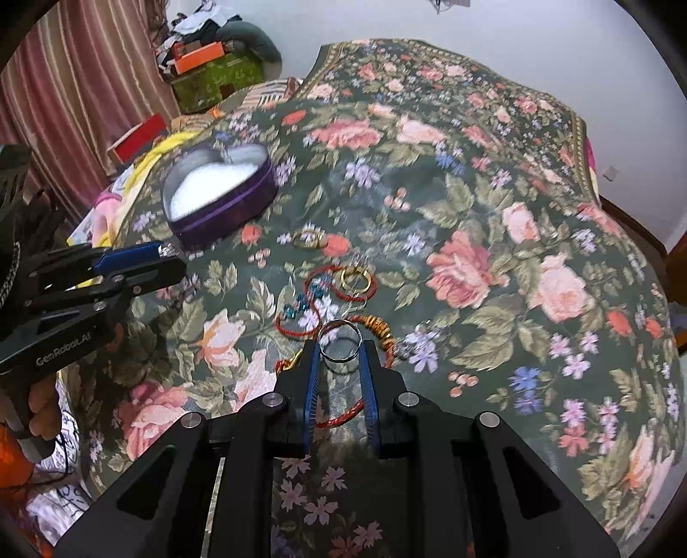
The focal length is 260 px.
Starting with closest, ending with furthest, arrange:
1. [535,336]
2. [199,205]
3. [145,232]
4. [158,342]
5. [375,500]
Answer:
[375,500], [535,336], [158,342], [199,205], [145,232]

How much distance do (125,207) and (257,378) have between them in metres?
0.358

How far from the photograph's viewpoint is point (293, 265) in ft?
0.565

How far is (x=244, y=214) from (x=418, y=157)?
14.4 cm

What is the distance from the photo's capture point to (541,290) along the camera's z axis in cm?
12.5

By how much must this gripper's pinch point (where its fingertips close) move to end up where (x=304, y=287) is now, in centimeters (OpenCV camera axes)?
(-2.0, -3.4, 3.4)

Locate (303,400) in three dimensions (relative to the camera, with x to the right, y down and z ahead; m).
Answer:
(-0.010, 0.037, 0.079)

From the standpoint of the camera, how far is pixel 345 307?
0.510 feet

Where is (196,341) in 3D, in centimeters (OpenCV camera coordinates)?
(-8.5, 3.5, 14.5)

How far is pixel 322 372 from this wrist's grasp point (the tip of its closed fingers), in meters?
0.015

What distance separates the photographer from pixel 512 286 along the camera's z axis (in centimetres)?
13.8

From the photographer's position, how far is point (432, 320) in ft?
0.488

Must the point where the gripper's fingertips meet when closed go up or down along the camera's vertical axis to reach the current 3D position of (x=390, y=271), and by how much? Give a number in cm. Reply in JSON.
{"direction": "up", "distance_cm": 4.5}

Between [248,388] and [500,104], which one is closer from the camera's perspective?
[248,388]

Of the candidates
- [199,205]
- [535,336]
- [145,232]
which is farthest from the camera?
[145,232]

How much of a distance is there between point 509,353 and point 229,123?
0.382 m

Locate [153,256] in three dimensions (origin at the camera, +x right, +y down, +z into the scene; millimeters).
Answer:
(-129, -20, 157)

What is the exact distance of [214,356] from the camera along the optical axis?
0.140 meters

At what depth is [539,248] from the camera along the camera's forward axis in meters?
0.147

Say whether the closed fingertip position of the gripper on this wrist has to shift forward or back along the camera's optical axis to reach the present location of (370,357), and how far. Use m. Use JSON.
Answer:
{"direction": "back", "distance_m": 0.026}

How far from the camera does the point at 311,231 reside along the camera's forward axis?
0.632ft

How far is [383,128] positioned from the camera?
223mm

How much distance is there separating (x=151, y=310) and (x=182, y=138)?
0.427 meters

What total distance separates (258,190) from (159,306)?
11.3 centimetres

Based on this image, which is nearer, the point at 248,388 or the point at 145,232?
the point at 248,388

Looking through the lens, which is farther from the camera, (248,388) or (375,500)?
(248,388)

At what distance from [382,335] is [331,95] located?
508 millimetres
